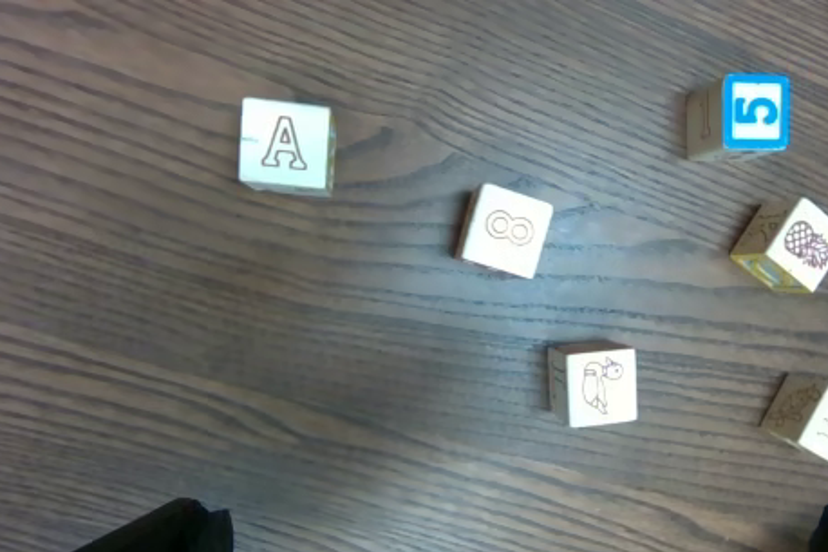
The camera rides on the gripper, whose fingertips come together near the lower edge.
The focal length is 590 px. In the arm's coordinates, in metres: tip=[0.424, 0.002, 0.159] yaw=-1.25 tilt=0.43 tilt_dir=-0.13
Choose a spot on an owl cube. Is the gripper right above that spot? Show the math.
Owl cube: at (595, 386)
Going straight down, the gripper lands at: (423, 377)
Offset right in the picture ≈ 0.067 m
Offset up in the picture ≈ 0.000 m
Picture right, in the arm's axes = (cos(yaw), sin(yaw)) = (cos(-1.25), sin(-1.25)) = (0.315, -0.949)
Picture up, in the arm's axes = (-sin(yaw), cos(yaw)) = (0.949, 0.315)
Move = offset right × picture right + offset up × picture up = 0.067 × (0.315, -0.949) + 0.000 × (0.949, 0.315) = (0.021, -0.064) m
Target = tip + move = (0.424, 0.002) + (0.021, -0.064) = (0.445, -0.062) m
Length of the move = √(0.021² + (-0.064)²) = 0.067 m
Lined up (within 0.02 m)? 0.067 ≥ 0.02, so no
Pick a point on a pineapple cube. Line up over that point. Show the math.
Pineapple cube: at (790, 245)
Going straight down, the gripper lands at: (423, 377)
Offset right in the picture ≈ 0.154 m
Offset up in the picture ≈ 0.060 m
Picture right, in the arm's axes = (cos(yaw), sin(yaw)) = (cos(-1.25), sin(-1.25)) = (0.315, -0.949)
Picture up, in the arm's axes = (-sin(yaw), cos(yaw)) = (0.949, 0.315)
Move = offset right × picture right + offset up × picture up = 0.154 × (0.315, -0.949) + 0.060 × (0.949, 0.315) = (0.105, -0.127) m
Target = tip + move = (0.424, 0.002) + (0.105, -0.127) = (0.529, -0.125) m
Length of the move = √(0.105² + (-0.127)²) = 0.165 m
Lined up before the move (within 0.02 m)? 0.165 ≥ 0.02, so no
